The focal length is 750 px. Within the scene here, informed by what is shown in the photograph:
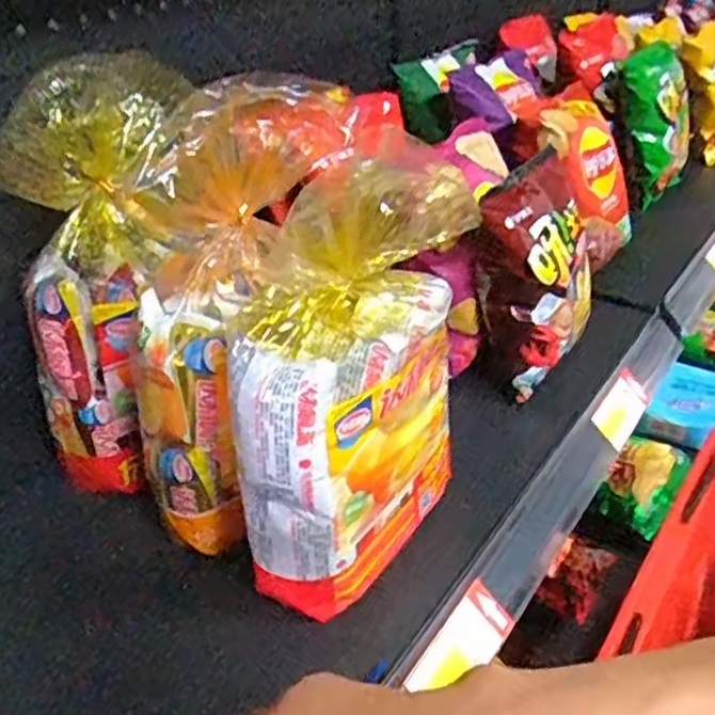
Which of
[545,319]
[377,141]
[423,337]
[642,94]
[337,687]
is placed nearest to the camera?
[337,687]

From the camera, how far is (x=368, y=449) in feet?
1.407

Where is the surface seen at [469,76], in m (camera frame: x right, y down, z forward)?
(0.116, -0.294, 0.778)

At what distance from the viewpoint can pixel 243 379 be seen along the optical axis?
0.397 metres

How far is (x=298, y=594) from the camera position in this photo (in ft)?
1.541

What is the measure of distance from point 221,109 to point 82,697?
1.435 ft

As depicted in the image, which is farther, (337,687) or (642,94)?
(642,94)

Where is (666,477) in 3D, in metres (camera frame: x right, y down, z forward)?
(0.405, 0.157, 0.976)

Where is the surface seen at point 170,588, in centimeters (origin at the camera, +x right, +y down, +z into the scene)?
(-15.2, 18.8, 60.6)

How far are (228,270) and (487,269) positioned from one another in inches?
9.79

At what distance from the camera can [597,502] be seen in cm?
96.1

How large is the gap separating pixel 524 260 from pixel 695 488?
0.440 m

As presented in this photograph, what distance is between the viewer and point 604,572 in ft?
2.845

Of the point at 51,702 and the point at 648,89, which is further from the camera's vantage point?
the point at 648,89

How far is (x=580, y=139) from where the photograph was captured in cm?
77.8

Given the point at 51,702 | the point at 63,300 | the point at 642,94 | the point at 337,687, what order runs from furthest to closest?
1. the point at 642,94
2. the point at 51,702
3. the point at 63,300
4. the point at 337,687

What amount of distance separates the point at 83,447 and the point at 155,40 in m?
0.309

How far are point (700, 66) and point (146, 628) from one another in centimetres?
99.2

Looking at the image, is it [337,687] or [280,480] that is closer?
[337,687]

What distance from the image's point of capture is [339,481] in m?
0.417

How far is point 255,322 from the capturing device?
0.408 m

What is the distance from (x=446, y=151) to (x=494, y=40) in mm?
309

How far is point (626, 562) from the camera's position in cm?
87.9
